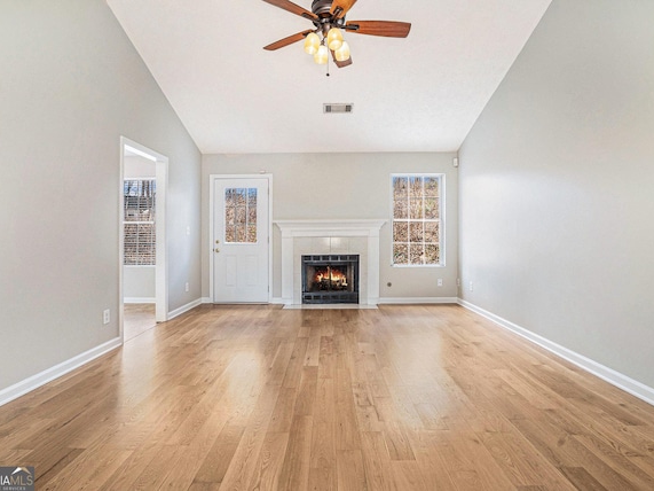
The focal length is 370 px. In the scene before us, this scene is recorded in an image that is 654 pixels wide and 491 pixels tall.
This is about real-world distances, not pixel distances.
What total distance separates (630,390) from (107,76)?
4983 mm

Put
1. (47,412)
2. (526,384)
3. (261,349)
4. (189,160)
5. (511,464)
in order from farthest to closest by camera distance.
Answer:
(189,160), (261,349), (526,384), (47,412), (511,464)

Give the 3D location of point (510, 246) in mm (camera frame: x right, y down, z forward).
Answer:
(2113, 7, 4317)

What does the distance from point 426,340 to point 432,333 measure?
12.7 inches

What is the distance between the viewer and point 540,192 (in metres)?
3.69

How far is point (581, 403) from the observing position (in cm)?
237

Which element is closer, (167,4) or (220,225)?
(167,4)

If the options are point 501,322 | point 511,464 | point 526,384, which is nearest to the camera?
point 511,464

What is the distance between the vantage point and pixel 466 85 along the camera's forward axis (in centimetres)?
465

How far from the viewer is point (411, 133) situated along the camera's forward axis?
5.64 metres

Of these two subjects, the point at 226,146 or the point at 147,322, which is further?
the point at 226,146

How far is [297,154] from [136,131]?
261 cm

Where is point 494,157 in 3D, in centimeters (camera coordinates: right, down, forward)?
(213, -111, 476)

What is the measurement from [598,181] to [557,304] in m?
1.16

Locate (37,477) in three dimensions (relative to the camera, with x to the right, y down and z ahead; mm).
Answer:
(-1219, 976, 1579)

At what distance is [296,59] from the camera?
4.25m

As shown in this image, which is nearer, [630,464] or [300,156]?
[630,464]

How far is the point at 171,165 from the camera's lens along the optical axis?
501 cm

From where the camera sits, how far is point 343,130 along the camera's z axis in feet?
18.2

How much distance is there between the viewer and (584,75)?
3004mm

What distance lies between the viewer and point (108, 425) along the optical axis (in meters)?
2.07

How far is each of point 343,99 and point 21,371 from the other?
4.29 meters

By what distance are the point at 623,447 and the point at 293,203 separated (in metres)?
5.06
